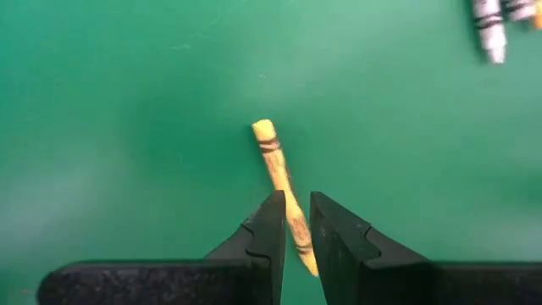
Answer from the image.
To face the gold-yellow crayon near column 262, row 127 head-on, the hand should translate 1.5 cm left and 2.4 cm up.
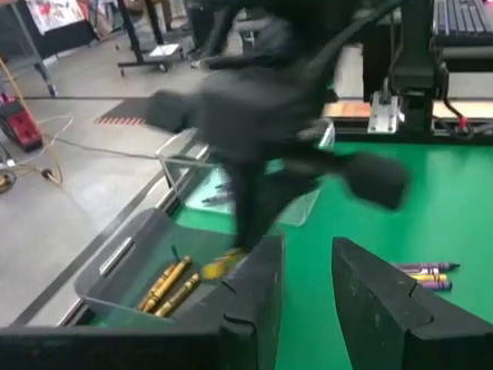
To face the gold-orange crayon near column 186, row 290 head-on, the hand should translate 11.6 cm left and 20.3 cm down.
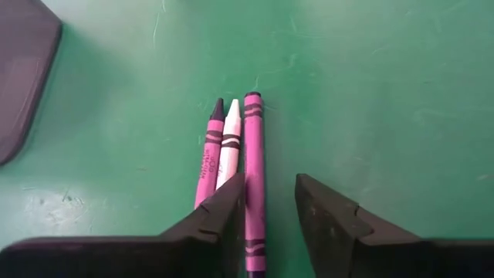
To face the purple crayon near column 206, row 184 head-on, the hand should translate 3.0 cm left and 0.2 cm down.
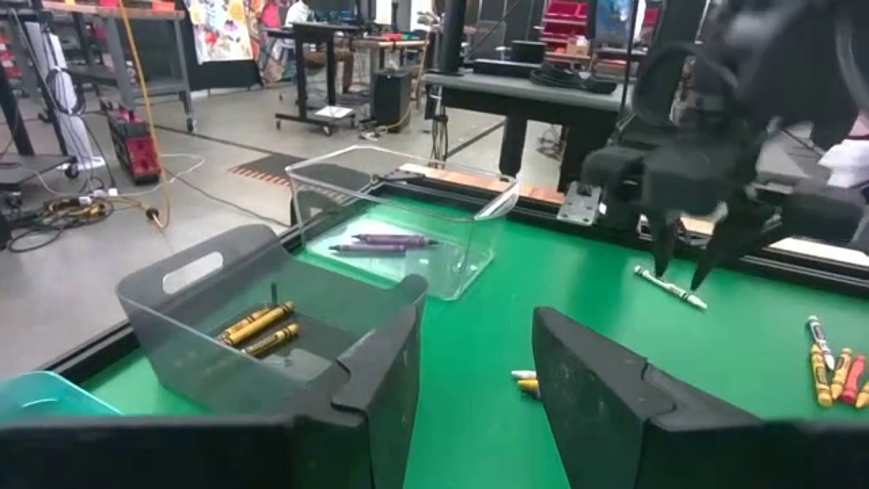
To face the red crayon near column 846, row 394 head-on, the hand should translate 33.6 cm right and 18.8 cm down.
